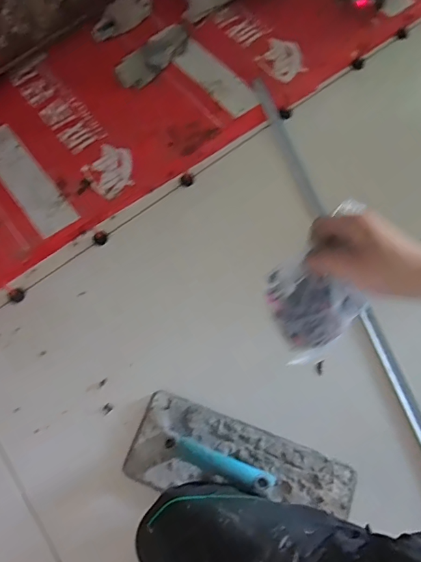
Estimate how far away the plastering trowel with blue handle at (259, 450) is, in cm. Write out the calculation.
Edges: (137, 430), (348, 515)
Real size ≈ 35.3 cm
Size in the image = √((348 − 137)² + (515 − 430)²) = 227 px
Focal length ≈ 430 px
Distance from the camera = focal length × real size ÷ size in the image = 430 × 35.3 ÷ 227 = 66.9 cm
